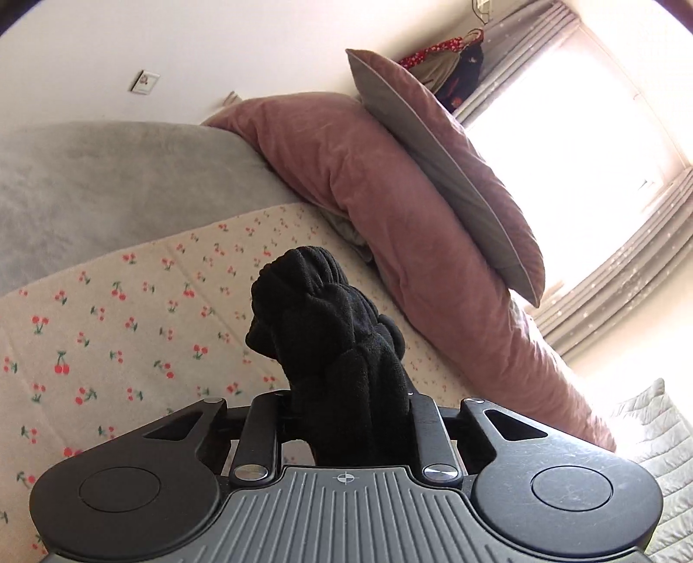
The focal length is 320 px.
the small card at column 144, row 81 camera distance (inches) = 30
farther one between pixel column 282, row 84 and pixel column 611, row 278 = pixel column 611, row 278
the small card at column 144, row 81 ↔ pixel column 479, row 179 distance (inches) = 43
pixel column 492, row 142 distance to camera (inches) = 82
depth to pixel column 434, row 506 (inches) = 2
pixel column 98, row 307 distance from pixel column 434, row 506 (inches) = 11
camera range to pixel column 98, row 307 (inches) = 8
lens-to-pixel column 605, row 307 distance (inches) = 79
